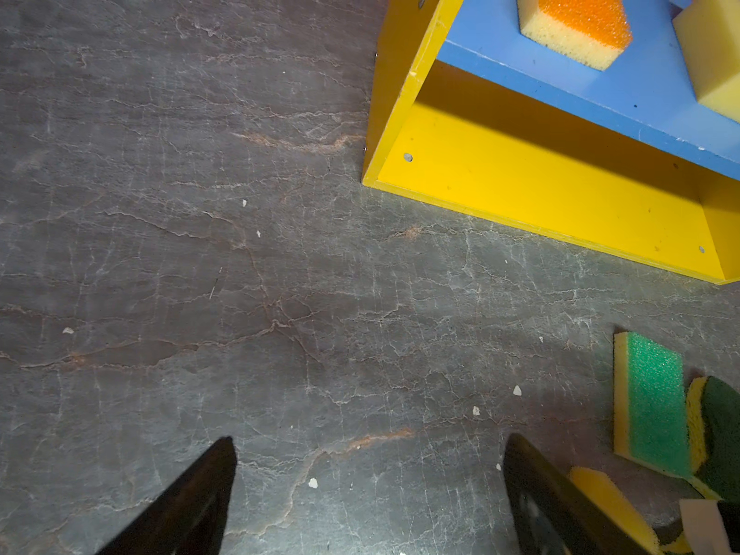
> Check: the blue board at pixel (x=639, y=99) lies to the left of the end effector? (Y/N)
N
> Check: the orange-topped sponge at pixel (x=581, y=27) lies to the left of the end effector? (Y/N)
N
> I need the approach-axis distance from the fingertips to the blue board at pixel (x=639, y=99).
The remaining forward travel before the fingers are even with the blue board at pixel (x=639, y=99) is 0.191 metres.
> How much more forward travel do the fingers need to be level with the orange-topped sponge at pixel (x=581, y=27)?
The fingertips would draw even with the orange-topped sponge at pixel (x=581, y=27) after a forward move of 0.181 metres.
